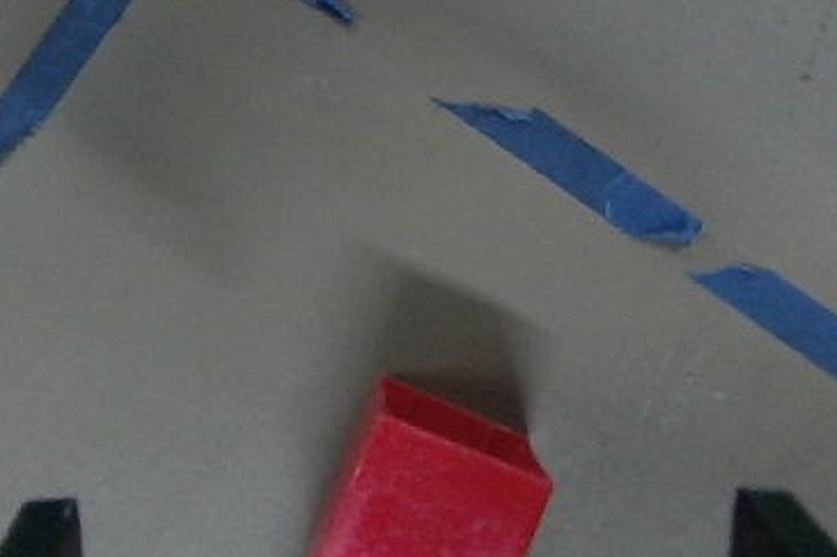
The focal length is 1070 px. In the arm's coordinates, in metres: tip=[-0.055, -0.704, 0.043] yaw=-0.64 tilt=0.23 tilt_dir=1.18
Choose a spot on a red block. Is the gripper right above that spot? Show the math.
Red block: pixel (441, 498)
Spot straight below the gripper: (399, 497)
Gap right in the picture ≈ 0.006 m
Gap up in the picture ≈ 0.000 m
Picture right, in the arm's axes = (cos(yaw), sin(yaw)) = (cos(-0.64), sin(-0.64)) = (0.802, -0.597)
Picture up, in the arm's axes = (-sin(yaw), cos(yaw)) = (0.597, 0.802)
Move = gap right · picture right + gap up · picture up = 0.006 · (0.802, -0.597) + 0.000 · (0.597, 0.802) = (0.005, -0.004) m
New position = tip + move = (-0.055, -0.704) + (0.005, -0.004) = (-0.050, -0.708) m
Distance to move = √(0.005² + (-0.004)²) = 0.006 m
Lined up (within 0.02 m)? 0.006 < 0.02, so yes
